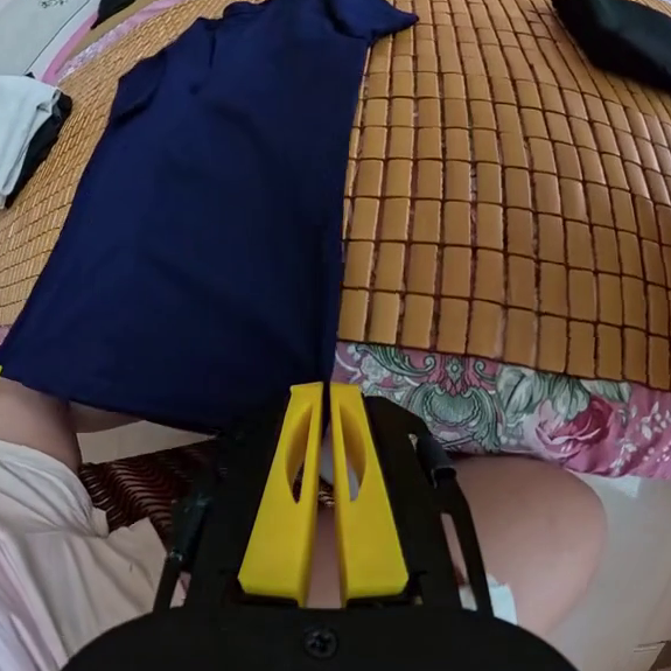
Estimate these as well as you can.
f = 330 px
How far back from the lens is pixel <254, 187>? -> 27.0 cm
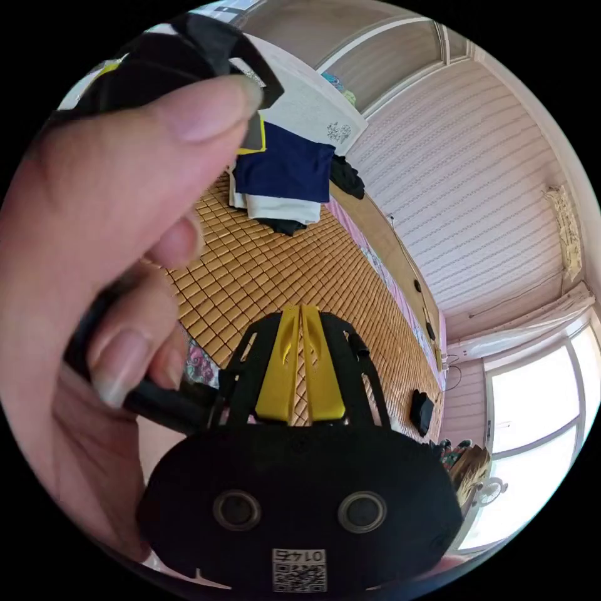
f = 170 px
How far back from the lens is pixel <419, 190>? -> 125.2 cm
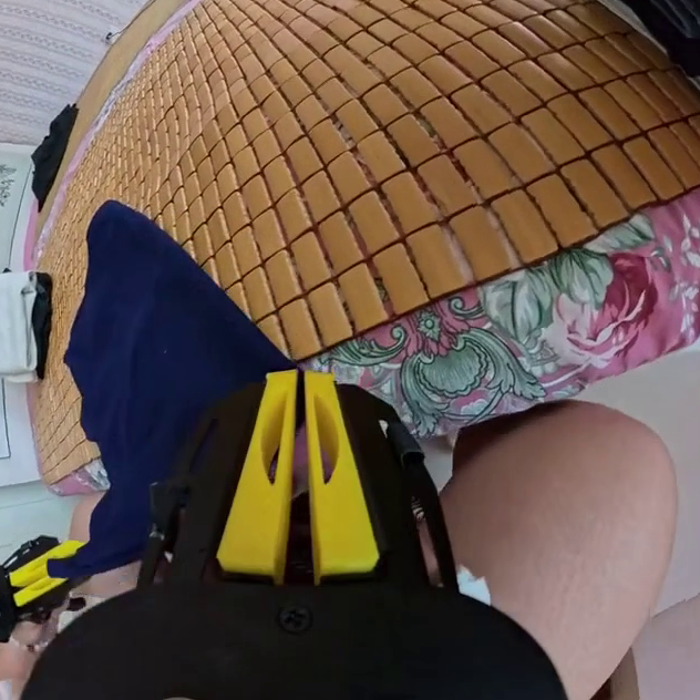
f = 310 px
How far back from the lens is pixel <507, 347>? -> 15.1 cm
